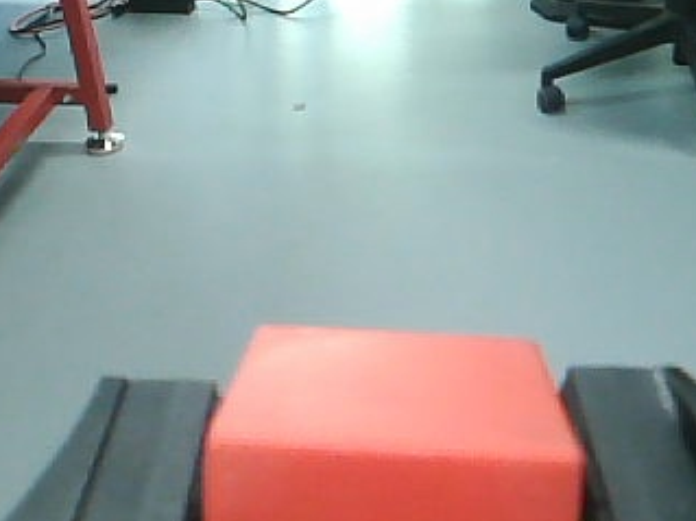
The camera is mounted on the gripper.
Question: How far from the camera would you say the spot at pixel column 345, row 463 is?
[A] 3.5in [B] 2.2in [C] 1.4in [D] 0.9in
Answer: A

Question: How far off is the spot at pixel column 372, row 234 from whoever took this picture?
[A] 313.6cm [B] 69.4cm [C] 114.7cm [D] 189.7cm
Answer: D

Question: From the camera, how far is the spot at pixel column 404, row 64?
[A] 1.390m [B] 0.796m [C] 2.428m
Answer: C

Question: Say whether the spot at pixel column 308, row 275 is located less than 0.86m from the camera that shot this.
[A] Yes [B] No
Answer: B

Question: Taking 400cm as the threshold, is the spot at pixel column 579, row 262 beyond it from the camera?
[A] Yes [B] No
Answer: B

